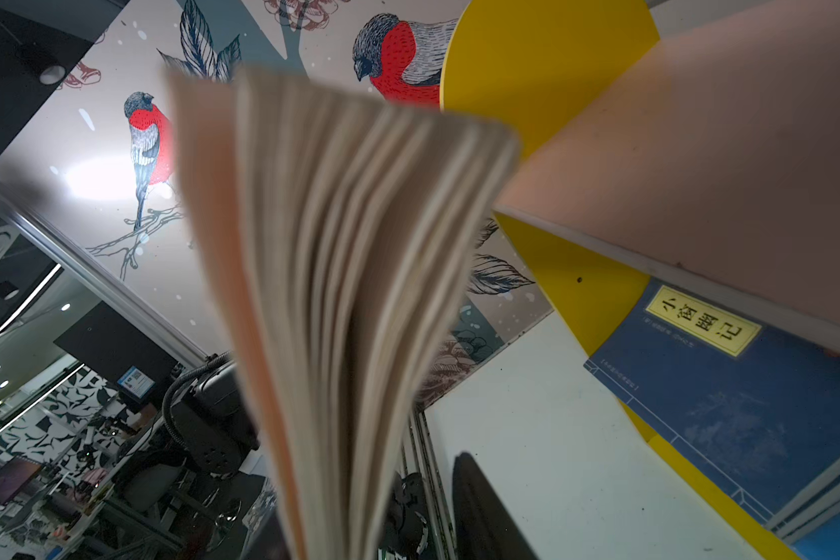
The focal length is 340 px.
Along the approach axis, how far is the yellow label at x=729, y=332 ahead of the jaws? Report lengths in cm.
Answer: 18.2 cm.
Work out how far left or right the yellow label at x=729, y=332 is from the claw. Report lengths in cm.
Answer: Right by 30.5 cm.
